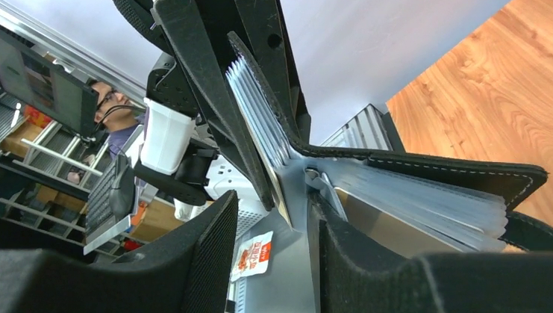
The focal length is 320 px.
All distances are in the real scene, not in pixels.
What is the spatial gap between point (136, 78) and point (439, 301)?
0.77 metres

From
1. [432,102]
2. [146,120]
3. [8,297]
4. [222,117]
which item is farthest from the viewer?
[432,102]

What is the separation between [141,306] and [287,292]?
2.146ft

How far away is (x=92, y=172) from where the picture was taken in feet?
13.19

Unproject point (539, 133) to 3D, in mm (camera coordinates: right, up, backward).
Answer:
(344, 30, -405)

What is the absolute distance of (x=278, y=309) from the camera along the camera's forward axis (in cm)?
65.3

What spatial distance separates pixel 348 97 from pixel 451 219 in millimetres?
644

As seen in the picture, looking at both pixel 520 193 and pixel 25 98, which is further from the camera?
pixel 25 98

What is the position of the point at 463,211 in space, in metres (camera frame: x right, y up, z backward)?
(0.068, -0.020, -0.114)

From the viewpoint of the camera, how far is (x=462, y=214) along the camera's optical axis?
114mm

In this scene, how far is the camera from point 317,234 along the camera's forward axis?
4.08 inches

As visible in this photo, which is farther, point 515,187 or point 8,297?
point 515,187

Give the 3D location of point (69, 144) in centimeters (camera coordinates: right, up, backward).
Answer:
(-258.5, 15.1, -406.7)

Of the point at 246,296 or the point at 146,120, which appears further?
the point at 246,296

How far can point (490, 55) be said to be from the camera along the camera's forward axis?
20.92 inches

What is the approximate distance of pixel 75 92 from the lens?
0.58 meters

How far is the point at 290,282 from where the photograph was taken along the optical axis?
66.1 centimetres

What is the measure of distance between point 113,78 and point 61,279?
745 mm

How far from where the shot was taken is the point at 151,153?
43.8 cm

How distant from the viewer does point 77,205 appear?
428.6cm

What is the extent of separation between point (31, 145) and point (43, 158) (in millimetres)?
222

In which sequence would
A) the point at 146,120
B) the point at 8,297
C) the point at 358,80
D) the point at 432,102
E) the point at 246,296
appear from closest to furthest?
the point at 8,297
the point at 146,120
the point at 432,102
the point at 358,80
the point at 246,296

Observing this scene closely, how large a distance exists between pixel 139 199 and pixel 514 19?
0.73 meters
